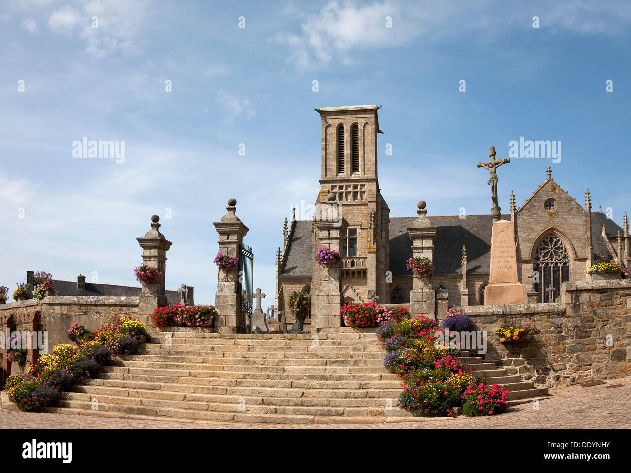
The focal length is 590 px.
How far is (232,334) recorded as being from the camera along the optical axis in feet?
50.2

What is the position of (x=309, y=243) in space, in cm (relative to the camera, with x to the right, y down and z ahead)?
(-44, 52, 4653)

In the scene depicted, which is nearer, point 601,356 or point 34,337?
point 601,356

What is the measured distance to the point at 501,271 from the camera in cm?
1631

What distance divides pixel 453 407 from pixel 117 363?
7.69 m

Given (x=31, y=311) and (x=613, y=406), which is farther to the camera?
(x=31, y=311)

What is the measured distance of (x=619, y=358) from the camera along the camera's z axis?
43.6 ft

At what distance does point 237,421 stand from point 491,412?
14.6ft

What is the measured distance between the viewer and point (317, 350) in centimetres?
1328

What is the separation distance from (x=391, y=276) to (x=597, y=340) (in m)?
29.3

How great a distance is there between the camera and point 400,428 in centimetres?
948

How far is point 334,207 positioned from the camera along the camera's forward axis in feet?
52.9

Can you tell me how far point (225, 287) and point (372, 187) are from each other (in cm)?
2749

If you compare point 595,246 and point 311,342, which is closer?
point 311,342

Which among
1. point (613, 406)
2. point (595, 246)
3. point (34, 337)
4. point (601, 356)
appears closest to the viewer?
point (613, 406)

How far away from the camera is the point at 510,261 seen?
53.1 feet

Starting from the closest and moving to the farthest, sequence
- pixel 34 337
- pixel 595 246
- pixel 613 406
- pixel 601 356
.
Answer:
pixel 613 406 → pixel 601 356 → pixel 34 337 → pixel 595 246

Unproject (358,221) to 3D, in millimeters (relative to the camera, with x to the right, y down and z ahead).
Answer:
(3080, -1097, 41997)

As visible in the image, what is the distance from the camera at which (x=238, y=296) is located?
1627cm

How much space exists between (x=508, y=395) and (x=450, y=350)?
1.43 meters

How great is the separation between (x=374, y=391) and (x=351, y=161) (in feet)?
111

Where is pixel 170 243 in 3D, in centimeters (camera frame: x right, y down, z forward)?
(-417, 20, 1703)

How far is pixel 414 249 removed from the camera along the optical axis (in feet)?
49.8
